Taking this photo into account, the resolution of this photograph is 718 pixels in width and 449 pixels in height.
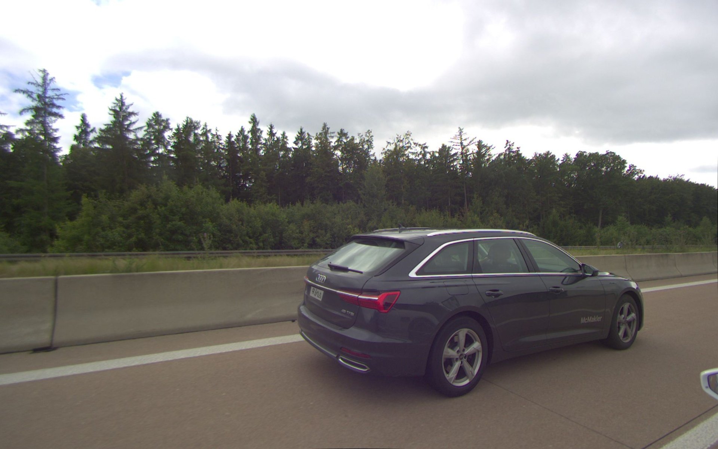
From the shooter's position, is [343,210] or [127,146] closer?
[343,210]

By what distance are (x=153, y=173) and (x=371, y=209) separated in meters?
48.0

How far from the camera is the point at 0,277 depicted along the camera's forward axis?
4.30 metres

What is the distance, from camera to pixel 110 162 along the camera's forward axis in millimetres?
65159

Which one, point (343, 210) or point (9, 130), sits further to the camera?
point (9, 130)

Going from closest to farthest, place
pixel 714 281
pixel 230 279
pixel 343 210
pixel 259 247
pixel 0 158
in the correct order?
pixel 230 279
pixel 714 281
pixel 259 247
pixel 343 210
pixel 0 158

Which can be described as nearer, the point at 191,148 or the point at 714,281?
the point at 714,281

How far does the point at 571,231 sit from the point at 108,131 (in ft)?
285

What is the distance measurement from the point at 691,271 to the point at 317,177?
65968 millimetres

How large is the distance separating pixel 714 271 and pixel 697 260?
94 cm

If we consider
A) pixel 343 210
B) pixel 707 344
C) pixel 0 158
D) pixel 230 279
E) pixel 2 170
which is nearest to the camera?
pixel 230 279

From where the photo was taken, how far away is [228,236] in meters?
38.6

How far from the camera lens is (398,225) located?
5032 centimetres

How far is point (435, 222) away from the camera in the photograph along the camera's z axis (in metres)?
53.9

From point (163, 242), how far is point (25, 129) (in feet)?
132

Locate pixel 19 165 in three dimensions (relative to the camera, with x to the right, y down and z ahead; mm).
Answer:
(-61773, -10704, 66425)

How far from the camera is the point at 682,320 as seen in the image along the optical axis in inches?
242

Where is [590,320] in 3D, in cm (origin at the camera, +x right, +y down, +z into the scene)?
(379, 148, 610)

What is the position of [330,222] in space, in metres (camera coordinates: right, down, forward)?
(-4.14, -0.57, 48.77)

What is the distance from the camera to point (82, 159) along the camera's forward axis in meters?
72.7

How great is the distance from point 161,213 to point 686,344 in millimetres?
39073

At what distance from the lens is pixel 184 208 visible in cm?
3658

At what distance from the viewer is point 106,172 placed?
75128 millimetres
